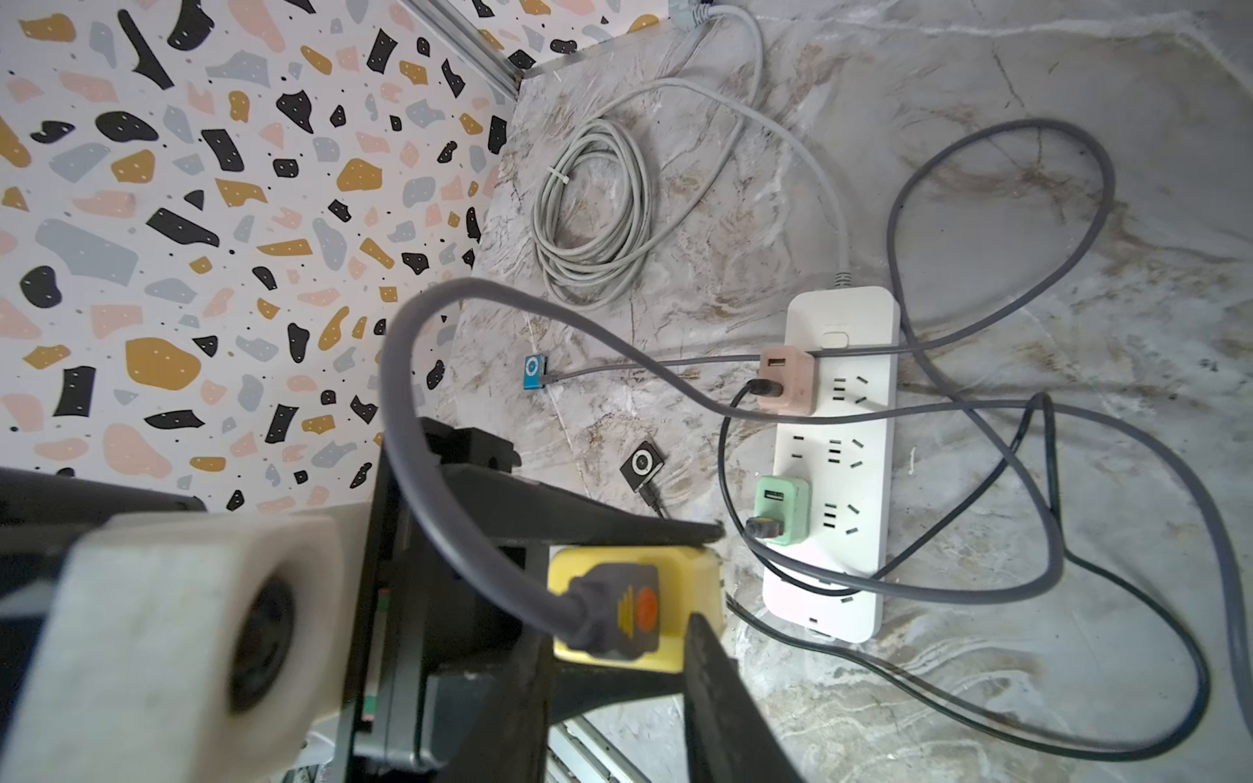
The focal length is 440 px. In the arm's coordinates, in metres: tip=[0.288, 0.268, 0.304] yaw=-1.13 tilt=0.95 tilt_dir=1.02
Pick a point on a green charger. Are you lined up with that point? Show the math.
Green charger: at (780, 501)
Spot straight below the gripper: (856, 566)
Error right in the picture ≈ -0.031 m
Error up in the picture ≈ 0.038 m
Picture right, in the arm's axes = (cos(yaw), sin(yaw)) = (cos(-1.13), sin(-1.13)) = (0.427, -0.904)
Picture up, in the arm's axes = (-sin(yaw), cos(yaw)) = (0.904, 0.427)
Move = error right × picture right + error up × picture up = -0.031 × (0.427, -0.904) + 0.038 × (0.904, 0.427) = (0.021, 0.044) m
Target = tip + move = (0.288, 0.268) + (0.021, 0.044) = (0.309, 0.312) m
Distance to move = √(0.021² + 0.044²) = 0.049 m
Lined up (within 0.02 m)? 0.049 ≥ 0.02, so no
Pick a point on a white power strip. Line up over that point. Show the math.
White power strip: at (842, 458)
Spot straight below the gripper: (856, 566)
Error right in the picture ≈ 0.001 m
Error up in the picture ≈ 0.067 m
Picture right, in the arm's axes = (cos(yaw), sin(yaw)) = (cos(-1.13), sin(-1.13)) = (0.427, -0.904)
Picture up, in the arm's axes = (-sin(yaw), cos(yaw)) = (0.904, 0.427)
Move = error right × picture right + error up × picture up = 0.001 × (0.427, -0.904) + 0.067 × (0.904, 0.427) = (0.061, 0.028) m
Target = tip + move = (0.288, 0.268) + (0.061, 0.028) = (0.349, 0.296) m
Distance to move = √(0.061² + 0.028²) = 0.067 m
Lined up before moving (within 0.02 m)? 0.067 ≥ 0.02, so no
